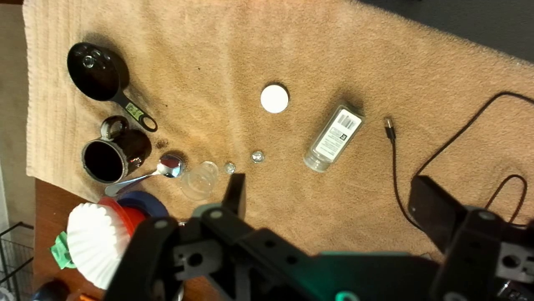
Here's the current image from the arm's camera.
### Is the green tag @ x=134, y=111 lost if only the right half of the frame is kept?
Yes.

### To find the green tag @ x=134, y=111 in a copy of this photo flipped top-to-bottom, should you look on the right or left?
Left.

